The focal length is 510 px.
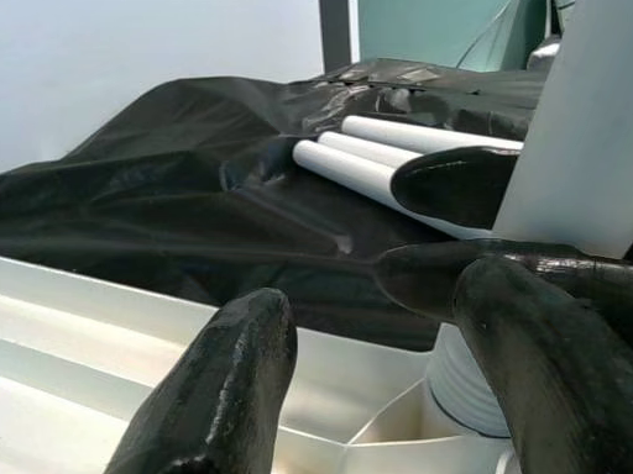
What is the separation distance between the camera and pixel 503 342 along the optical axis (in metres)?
0.079

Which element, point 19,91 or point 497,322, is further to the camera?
point 19,91

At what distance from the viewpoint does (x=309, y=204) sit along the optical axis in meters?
0.404

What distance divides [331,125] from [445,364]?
1.322 ft

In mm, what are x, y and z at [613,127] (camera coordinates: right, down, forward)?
(70, -26, 115)

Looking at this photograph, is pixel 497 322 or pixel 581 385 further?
pixel 497 322

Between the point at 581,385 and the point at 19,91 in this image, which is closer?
the point at 581,385

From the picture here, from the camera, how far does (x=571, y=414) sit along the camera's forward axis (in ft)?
0.197

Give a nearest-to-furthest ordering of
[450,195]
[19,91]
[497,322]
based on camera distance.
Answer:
1. [497,322]
2. [450,195]
3. [19,91]

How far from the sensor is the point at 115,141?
518mm

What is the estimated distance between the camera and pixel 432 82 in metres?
0.643

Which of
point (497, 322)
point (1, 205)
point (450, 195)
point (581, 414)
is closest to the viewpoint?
point (581, 414)

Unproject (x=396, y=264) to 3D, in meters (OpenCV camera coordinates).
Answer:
(0.024, 0.008, 0.145)

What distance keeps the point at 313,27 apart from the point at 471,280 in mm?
787

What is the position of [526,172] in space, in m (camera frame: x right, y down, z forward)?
(0.059, -0.018, 0.137)

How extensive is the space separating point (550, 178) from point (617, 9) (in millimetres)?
42

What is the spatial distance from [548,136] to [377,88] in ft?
1.763

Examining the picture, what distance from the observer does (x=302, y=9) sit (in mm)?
776

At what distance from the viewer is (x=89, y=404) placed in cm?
22.9

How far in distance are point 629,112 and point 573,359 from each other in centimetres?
7.7

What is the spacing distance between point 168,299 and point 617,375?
22.2 centimetres

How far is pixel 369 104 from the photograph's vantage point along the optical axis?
0.589 metres

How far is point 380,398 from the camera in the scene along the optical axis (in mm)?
203
